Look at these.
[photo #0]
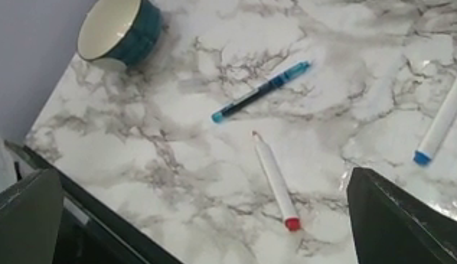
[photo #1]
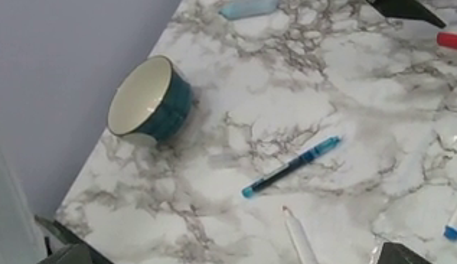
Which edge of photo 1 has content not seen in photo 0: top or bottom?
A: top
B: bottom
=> A
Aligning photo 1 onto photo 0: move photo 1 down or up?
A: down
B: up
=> B
